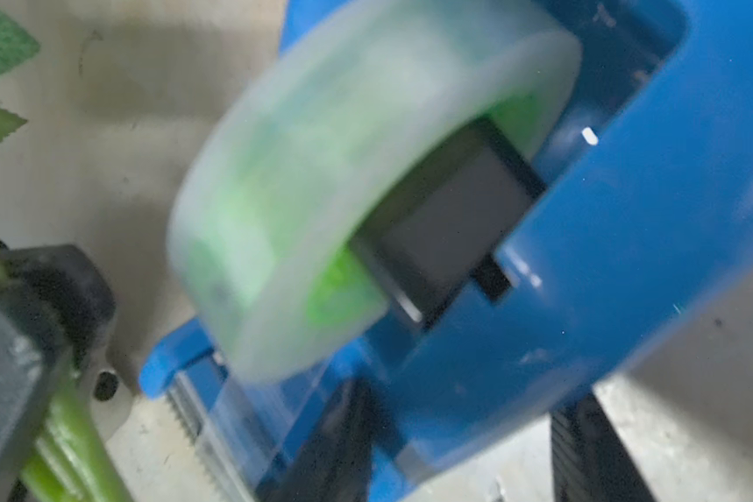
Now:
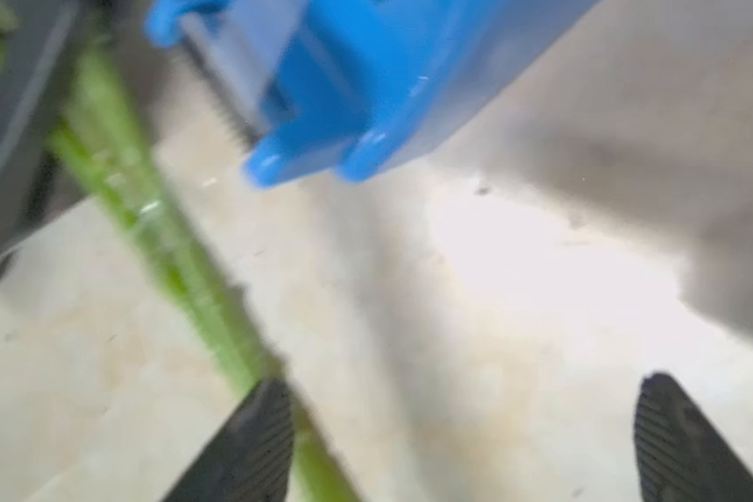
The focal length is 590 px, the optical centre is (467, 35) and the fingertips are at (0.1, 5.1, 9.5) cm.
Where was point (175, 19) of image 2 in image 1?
[169, 379]
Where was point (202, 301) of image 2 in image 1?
out of view
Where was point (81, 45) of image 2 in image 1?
[49, 397]
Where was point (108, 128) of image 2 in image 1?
[81, 473]
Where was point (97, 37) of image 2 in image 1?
[70, 375]
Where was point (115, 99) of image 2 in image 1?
[80, 441]
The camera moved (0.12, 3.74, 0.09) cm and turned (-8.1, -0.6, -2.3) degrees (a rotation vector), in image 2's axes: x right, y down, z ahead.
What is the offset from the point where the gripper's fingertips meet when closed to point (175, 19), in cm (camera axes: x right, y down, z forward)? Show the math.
In image 1: (169, 379)
Lens distortion: small, but non-square pixels can throw off triangulation
Estimated depth ≈ 9.9 cm
Right of the camera = (x - centre x) × depth / focal length = (175 - 467) × 9.9 / 590 = -4.9 cm
Down from the camera = (y - centre y) × depth / focal length = (19 - 35) × 9.9 / 590 = -0.3 cm
Offset = (right, down, depth) - fingertips = (-4.9, -0.3, 9.9) - (0.1, 5.1, 9.5) = (-5.0, -5.4, 0.4) cm
Would closing now pinch that exact spot? no
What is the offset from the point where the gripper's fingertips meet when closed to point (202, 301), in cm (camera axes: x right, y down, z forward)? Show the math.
In image 1: out of view, so can't triangulate
Estimated depth ≈ 11.9 cm
Right of the camera ≈ -5.3 cm
Down from the camera ≈ 5.0 cm
Offset = (right, down, depth) - fingertips = (-5.3, 5.0, 11.9) - (0.1, 5.1, 9.5) = (-5.4, -0.1, 2.4) cm
Would closing now pinch that exact spot? no
